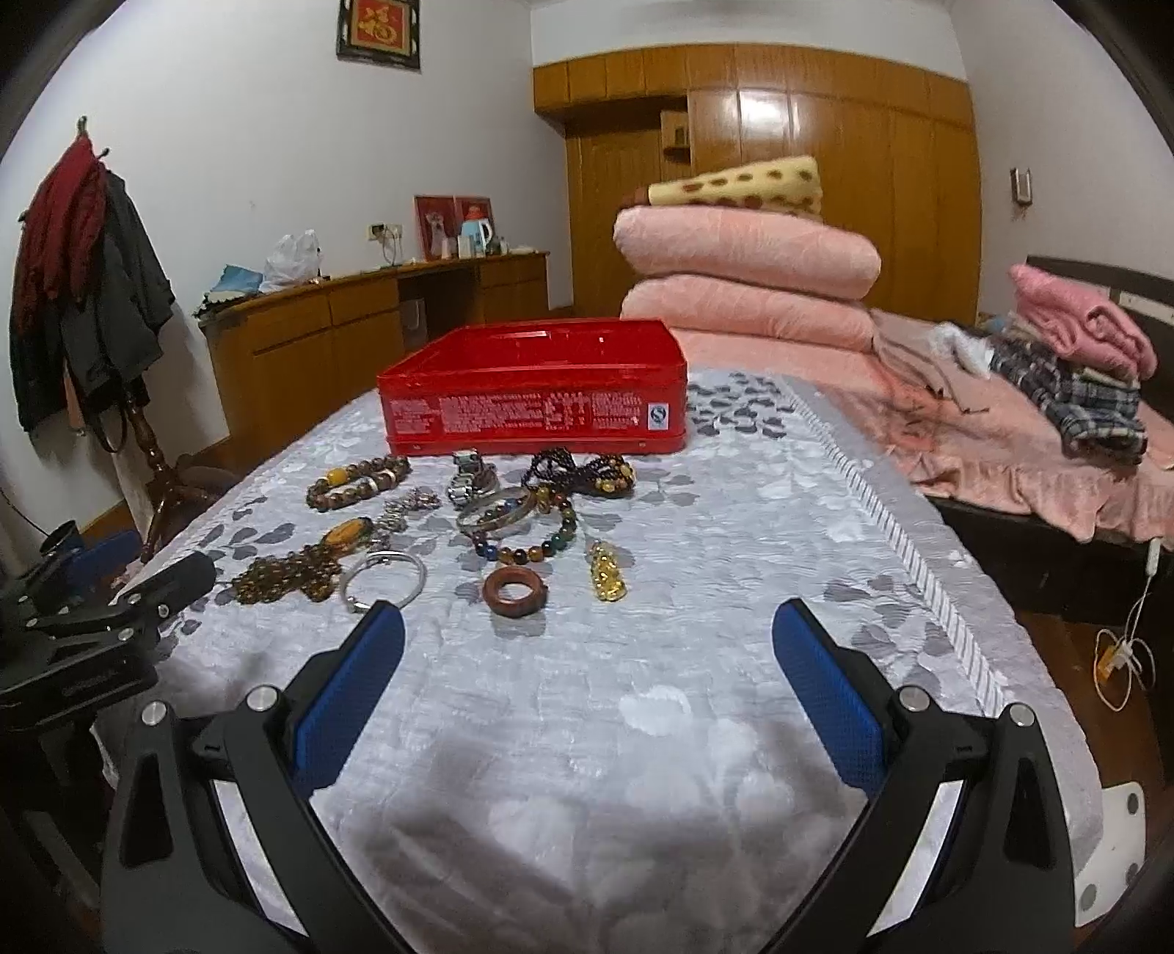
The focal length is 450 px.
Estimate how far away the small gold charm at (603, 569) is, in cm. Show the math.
True span ≈ 3.0 cm
Edge pixels: (594, 543), (615, 601)
Span in the image = √((615 - 594)² + (601 - 543)²) = 62 px
Distance from the camera = focal length · true span / span in the image = 450 · 3.0 / 62 = 21.8 cm
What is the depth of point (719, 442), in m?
0.355
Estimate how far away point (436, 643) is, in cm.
18.3
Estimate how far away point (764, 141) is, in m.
2.401
